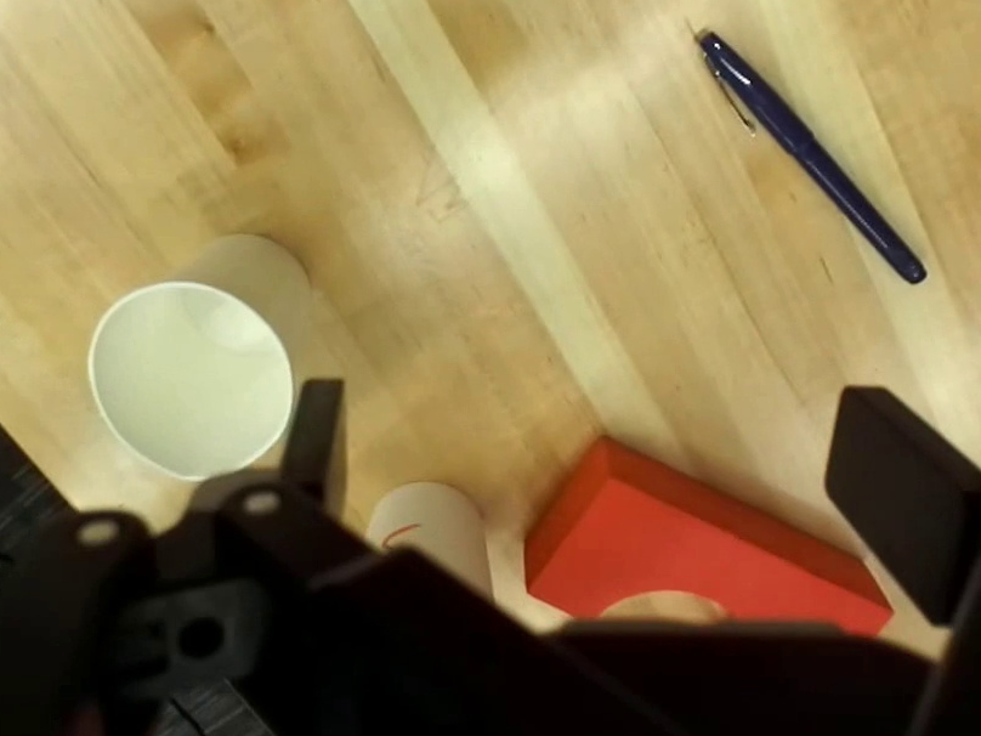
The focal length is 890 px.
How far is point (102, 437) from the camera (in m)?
0.438
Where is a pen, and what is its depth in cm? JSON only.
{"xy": [733, 71], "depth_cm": 35.0}
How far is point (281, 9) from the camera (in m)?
0.360
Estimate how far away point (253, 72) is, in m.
0.369
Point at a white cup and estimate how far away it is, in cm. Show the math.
Location: (193, 344)
Endpoints: (166, 282), (269, 448)
Span in the image = √((269 - 166)² + (448 - 282)²) = 195 px
Physical span ≈ 7.3 cm
Depth = focal length · physical span / span in the image = 890 · 7.3 / 195 = 33.3 cm
